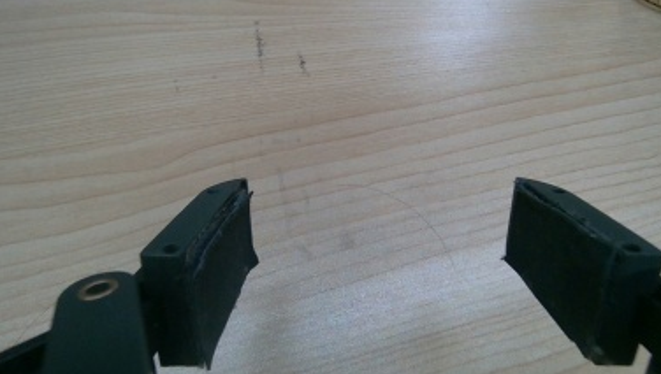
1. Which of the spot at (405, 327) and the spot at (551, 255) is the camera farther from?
the spot at (405, 327)
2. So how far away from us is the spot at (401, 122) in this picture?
around 0.179m
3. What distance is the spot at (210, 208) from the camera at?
around 0.084m
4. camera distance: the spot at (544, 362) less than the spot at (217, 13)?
yep
